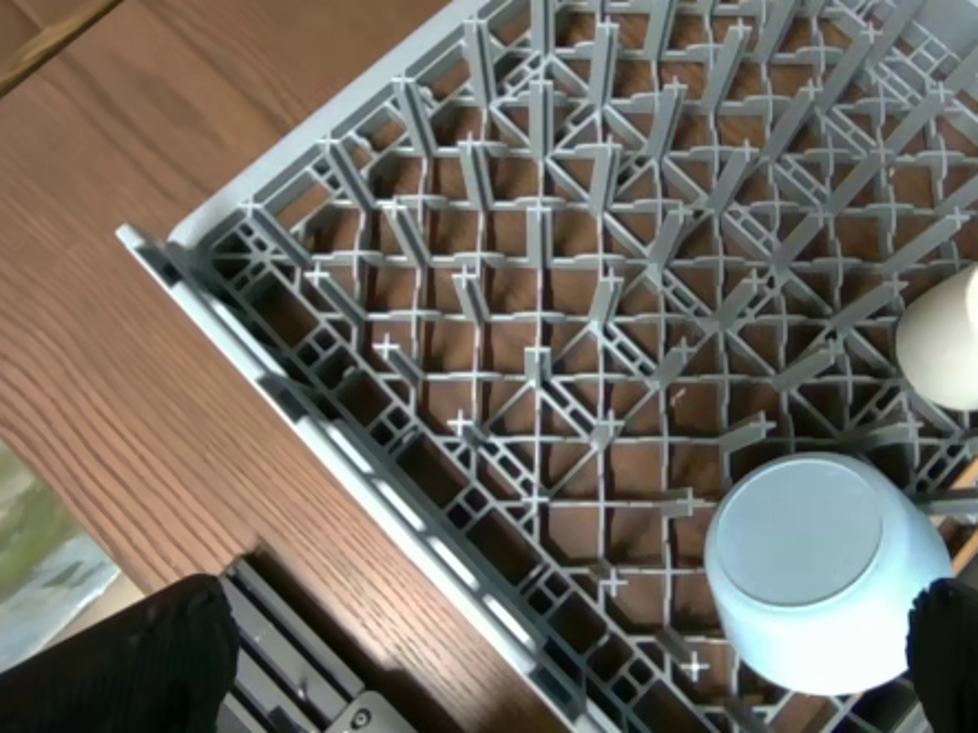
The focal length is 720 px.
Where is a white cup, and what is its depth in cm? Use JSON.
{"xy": [822, 554], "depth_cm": 33.0}
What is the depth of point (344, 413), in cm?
42.7
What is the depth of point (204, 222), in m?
0.437
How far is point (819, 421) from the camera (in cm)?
43.5
